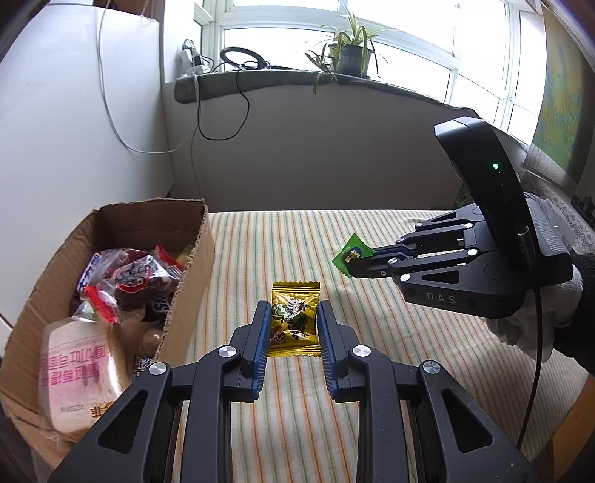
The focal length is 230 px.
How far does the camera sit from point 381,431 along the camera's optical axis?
0.04 m

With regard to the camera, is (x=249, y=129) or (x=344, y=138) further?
(x=344, y=138)

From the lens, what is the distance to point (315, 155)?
63.8 cm

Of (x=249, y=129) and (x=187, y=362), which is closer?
(x=187, y=362)

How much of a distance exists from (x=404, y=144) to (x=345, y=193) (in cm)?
25.7

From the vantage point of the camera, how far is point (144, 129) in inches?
16.00

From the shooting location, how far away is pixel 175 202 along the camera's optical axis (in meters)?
0.21

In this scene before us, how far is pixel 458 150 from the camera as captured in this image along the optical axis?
80 mm

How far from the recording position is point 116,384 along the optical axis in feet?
0.31

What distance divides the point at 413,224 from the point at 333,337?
11.03 inches

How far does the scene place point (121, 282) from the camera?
5.25 inches

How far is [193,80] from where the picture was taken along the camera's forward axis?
45.0 cm

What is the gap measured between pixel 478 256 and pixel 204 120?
2.109 ft

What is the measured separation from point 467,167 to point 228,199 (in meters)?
0.68

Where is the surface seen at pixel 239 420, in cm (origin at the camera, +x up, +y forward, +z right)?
(-12.1, 12.0, -3.9)

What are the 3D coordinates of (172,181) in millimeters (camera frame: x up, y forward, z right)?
(185, 614, -375)

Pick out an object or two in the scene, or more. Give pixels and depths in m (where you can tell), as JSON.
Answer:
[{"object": "green packet", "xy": [351, 255], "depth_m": 0.198}, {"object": "box", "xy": [192, 283], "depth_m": 0.158}, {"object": "white packet", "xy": [77, 368]}, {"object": "yellow candy sachet", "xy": [295, 317], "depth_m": 0.114}]

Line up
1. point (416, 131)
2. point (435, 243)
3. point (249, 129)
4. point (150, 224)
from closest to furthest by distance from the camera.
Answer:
point (435, 243), point (150, 224), point (249, 129), point (416, 131)
